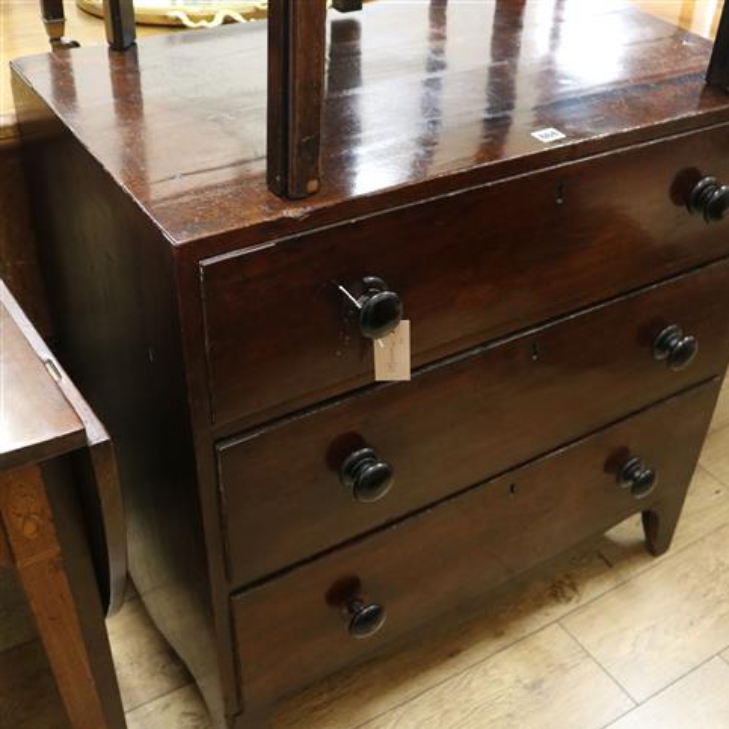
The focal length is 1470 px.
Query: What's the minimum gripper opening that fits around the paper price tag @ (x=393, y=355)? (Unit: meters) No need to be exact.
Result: Around 0.04 m
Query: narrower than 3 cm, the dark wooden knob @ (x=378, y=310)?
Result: No
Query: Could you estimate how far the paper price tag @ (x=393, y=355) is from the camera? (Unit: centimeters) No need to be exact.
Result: Around 172 cm
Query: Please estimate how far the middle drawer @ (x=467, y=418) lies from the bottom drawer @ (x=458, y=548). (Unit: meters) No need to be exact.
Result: Around 0.25 m
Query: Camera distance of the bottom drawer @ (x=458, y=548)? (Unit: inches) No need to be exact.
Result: Around 81 in
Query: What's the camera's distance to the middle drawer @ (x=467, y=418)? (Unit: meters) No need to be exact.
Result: Around 1.89 m
